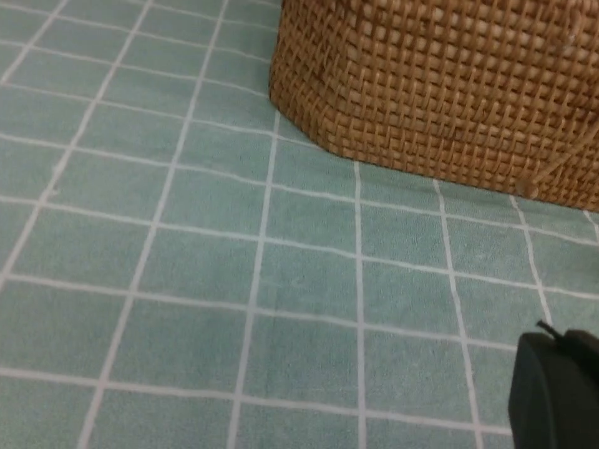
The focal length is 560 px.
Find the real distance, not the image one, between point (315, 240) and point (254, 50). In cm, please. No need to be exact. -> 19
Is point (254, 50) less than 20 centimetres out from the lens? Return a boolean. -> false
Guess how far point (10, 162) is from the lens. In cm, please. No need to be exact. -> 28
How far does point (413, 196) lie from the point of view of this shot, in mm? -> 327
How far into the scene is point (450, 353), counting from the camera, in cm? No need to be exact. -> 25
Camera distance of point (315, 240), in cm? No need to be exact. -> 28
